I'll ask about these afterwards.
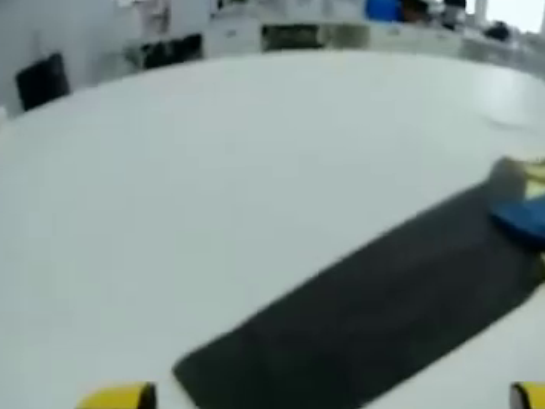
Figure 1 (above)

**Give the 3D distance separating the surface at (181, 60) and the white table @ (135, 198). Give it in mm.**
approx. 3284 mm

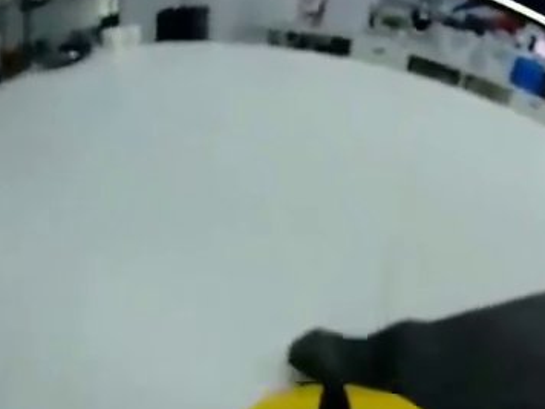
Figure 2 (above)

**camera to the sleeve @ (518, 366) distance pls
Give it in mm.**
approx. 119 mm

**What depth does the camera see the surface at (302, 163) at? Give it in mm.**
approx. 290 mm

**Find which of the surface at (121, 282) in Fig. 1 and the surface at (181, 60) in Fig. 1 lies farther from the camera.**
the surface at (181, 60) in Fig. 1

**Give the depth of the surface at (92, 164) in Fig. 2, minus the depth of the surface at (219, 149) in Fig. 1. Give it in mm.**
-151 mm

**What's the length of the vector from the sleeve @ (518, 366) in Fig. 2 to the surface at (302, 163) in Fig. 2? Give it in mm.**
approx. 233 mm

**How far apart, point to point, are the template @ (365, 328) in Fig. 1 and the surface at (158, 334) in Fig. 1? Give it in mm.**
approx. 148 mm

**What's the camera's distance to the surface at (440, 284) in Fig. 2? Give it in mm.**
approx. 177 mm

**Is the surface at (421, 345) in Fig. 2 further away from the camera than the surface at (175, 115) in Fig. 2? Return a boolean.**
false

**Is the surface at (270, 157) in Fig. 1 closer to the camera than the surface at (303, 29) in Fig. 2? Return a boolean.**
true

